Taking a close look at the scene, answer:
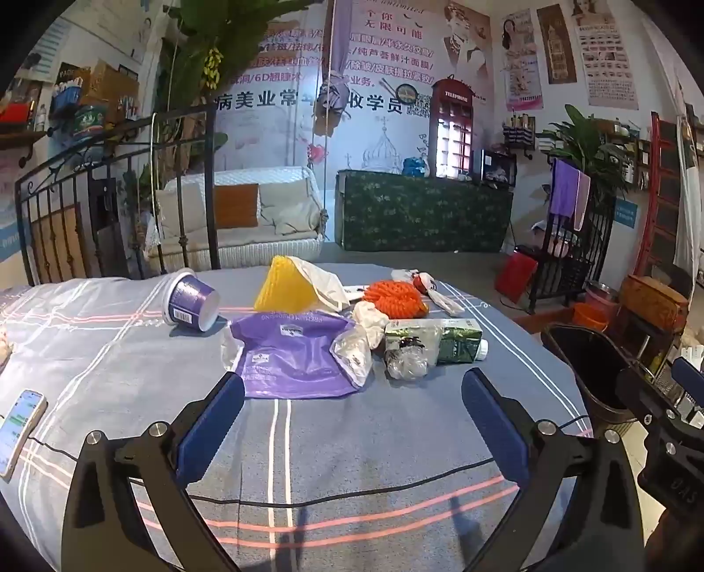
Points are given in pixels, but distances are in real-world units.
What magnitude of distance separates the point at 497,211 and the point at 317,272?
2.852 m

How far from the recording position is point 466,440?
0.202 m

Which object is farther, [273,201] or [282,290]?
[273,201]

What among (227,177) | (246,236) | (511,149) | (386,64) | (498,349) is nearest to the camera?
(498,349)

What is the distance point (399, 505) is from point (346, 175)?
235.3 centimetres

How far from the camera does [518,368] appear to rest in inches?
11.51

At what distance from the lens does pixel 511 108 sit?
7.233ft

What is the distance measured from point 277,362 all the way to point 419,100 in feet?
10.118

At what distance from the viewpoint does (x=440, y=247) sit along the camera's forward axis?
2584mm

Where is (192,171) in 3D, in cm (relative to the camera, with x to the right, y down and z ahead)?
(-155.8, -120.5, 207.3)

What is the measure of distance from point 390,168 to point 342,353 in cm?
272.7

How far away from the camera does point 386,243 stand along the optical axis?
2454mm

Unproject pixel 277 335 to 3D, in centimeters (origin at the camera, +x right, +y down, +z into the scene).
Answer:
(-8.7, 4.5, 30.1)

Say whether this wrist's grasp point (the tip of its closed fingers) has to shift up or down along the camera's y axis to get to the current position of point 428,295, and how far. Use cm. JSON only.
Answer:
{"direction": "up", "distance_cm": 3.7}

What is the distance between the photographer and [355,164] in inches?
98.76

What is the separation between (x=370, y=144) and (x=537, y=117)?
1914 millimetres

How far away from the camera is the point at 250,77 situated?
1846mm

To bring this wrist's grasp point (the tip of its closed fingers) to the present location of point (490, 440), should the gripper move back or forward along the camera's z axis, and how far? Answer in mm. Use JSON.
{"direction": "back", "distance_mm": 56}

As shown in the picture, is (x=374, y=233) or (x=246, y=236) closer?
(x=246, y=236)

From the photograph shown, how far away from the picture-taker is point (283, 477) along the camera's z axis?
16.9cm

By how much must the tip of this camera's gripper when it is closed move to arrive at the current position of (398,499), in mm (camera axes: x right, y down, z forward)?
(33, 113, 24)

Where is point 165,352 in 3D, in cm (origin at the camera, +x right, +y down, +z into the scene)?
(-25.6, 7.7, 29.7)

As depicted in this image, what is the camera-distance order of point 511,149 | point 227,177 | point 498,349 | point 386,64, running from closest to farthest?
point 498,349 < point 227,177 < point 386,64 < point 511,149

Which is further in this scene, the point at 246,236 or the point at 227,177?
the point at 227,177

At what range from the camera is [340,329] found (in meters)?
0.311

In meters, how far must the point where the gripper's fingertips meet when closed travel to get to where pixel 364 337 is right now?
0.176

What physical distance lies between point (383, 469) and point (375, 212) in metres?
2.330
